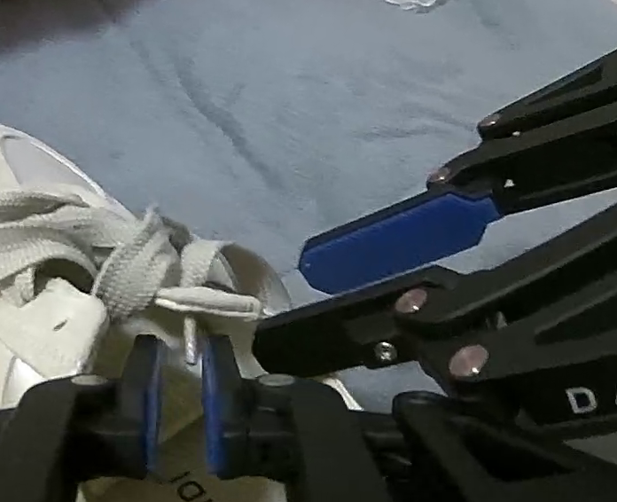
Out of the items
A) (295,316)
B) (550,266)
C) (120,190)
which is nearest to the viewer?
(550,266)

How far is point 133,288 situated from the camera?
15.7 centimetres

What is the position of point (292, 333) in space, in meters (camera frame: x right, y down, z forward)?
(-0.003, 0.020, 0.158)

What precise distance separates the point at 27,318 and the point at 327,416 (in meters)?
0.09

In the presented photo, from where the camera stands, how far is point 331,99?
367mm

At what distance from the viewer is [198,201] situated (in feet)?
1.01

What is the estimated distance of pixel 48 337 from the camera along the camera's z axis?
147 millimetres

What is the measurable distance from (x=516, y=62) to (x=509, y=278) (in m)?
0.40

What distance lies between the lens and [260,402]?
112mm

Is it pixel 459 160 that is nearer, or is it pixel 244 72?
pixel 459 160

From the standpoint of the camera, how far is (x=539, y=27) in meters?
0.50

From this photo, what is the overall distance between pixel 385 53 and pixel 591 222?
1.051ft

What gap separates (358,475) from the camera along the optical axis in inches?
3.07

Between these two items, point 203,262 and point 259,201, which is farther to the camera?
point 259,201

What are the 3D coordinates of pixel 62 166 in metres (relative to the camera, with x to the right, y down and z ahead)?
(-0.086, -0.030, 0.219)

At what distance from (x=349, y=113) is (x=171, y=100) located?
0.10m

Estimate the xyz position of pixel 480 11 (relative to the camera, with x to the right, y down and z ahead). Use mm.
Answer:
(151, -196, 518)

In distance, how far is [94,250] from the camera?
0.551 ft

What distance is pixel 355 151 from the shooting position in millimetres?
348

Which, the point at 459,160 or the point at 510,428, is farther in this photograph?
the point at 459,160

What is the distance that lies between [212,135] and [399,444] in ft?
0.90

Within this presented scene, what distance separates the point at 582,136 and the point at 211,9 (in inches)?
12.31

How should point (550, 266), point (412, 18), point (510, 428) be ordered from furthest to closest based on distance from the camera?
1. point (412, 18)
2. point (550, 266)
3. point (510, 428)
